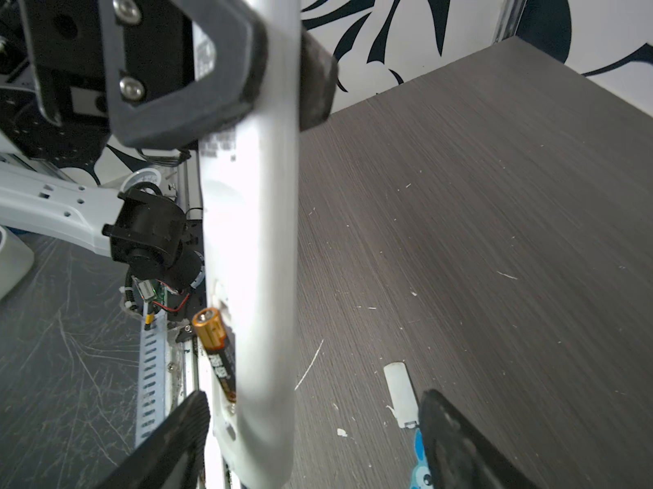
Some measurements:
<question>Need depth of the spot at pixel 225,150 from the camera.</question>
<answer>83 millimeters</answer>
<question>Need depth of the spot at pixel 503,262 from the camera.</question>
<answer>366 millimeters</answer>
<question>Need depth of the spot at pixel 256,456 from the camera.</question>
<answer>101 millimeters</answer>
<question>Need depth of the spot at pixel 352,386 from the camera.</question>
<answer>322 millimeters</answer>
